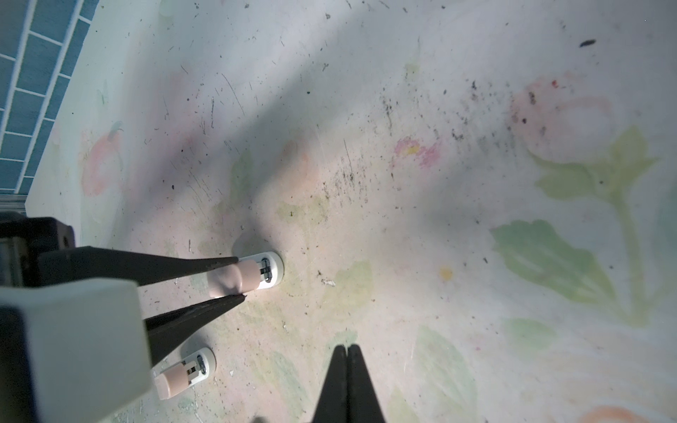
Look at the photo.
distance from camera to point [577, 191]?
4.4 inches

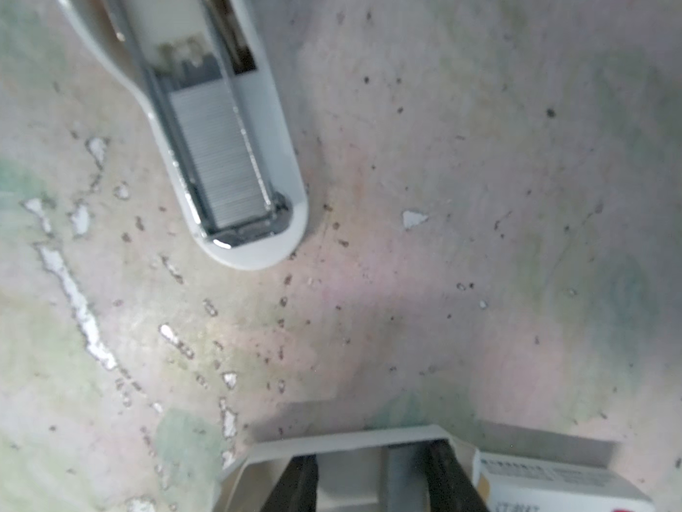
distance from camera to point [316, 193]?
3.4 inches

